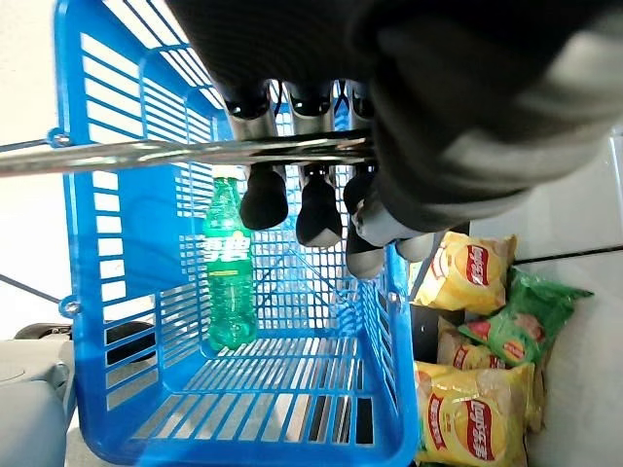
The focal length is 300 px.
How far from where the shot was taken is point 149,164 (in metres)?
0.113

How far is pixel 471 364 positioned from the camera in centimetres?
55.3

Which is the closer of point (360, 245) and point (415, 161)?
point (415, 161)

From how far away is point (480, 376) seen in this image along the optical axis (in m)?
0.514

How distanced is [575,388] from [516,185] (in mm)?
580

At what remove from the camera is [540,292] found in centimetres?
54.4

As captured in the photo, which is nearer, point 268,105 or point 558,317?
point 268,105

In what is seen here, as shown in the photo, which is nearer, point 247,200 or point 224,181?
point 247,200

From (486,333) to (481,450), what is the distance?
192 millimetres

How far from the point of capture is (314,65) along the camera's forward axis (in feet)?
0.224

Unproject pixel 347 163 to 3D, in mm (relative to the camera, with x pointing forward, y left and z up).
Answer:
(121, -11, 35)

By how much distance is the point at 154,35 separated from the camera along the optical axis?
10.65 inches

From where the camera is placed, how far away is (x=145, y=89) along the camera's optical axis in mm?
291

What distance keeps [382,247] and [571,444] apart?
52.7 centimetres

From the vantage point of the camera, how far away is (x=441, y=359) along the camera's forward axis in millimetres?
609

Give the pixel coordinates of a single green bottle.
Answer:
(230,265)

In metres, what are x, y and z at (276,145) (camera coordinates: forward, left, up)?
(0.111, 0.015, 0.038)
